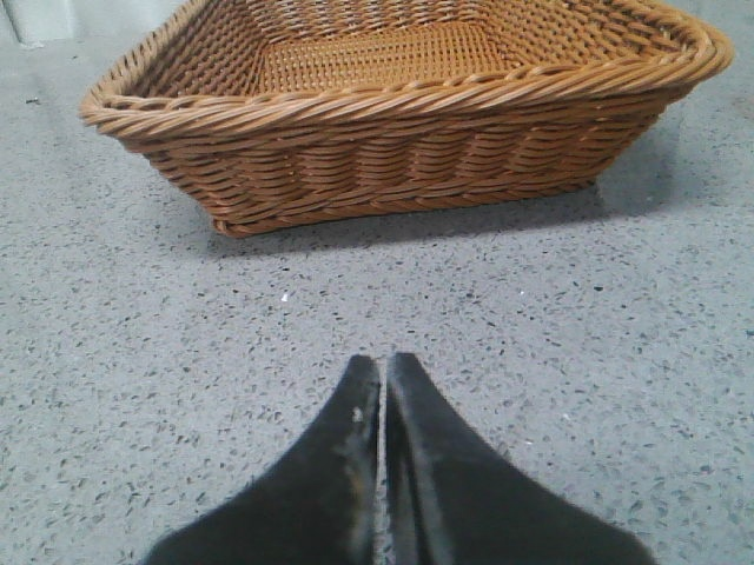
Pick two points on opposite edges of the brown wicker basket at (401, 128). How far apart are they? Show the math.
True size ≈ 21.2 cm
Edge pixels: (80, 118), (657, 118)
Size in pixels = 657 - 80 = 577 px
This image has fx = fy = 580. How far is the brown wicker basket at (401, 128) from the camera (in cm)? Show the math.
Distance = focal length * true size / size in pixels = 580 * 21.2 / 577 = 21.3 cm
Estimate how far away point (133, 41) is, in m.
0.58
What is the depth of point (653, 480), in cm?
14.6
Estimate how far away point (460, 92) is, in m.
0.20
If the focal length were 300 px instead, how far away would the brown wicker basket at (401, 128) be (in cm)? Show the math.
Distance = focal length * true size / size in pixels = 300 * 21.2 / 577 = 11.0 cm
